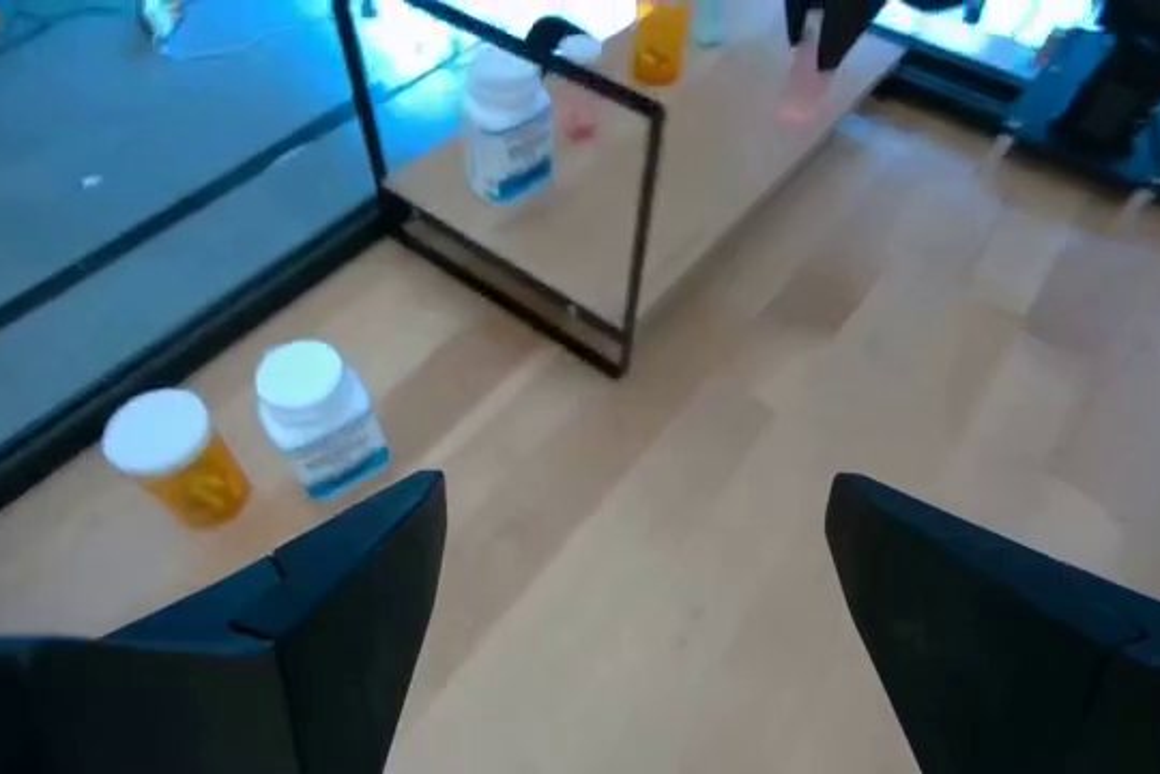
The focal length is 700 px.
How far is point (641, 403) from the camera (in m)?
0.414
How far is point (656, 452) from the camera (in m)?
0.395
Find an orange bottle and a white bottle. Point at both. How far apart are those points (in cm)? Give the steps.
Orange bottle: pixel (170, 456), depth ~ 30.8 cm
White bottle: pixel (321, 420), depth ~ 31.9 cm
Difference across the image ~ 6.6 cm
Depth difference = 31.9 - 30.8 = 1.1 cm
Total distance = sqrt(difference across the image**2 + depth difference**2) = sqrt(6.6**2 + 1.1**2) = 6.7 cm
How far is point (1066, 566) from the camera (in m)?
0.072
